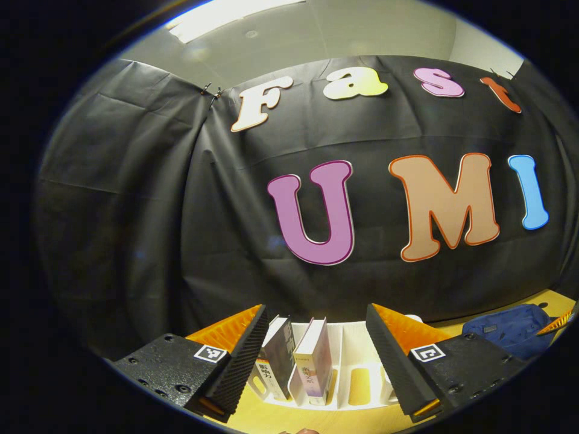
The surface at (225, 229) is at a depth of 67.7 centimeters.
The surface at (170, 249) sits deeper in the scene than the surface at (466, 283), by 20.9 centimeters.
The surface at (456, 100) has a depth from the camera of 34.0 centimeters.
Measured from the camera, the white bookshelf seen at (354, 361) is 33.3 centimeters away.
The z-distance from the camera to the surface at (386, 356) is 7.1 centimeters.
Of the surface at (422, 114) and the surface at (193, 316), the one in front from the camera's view is the surface at (422, 114).
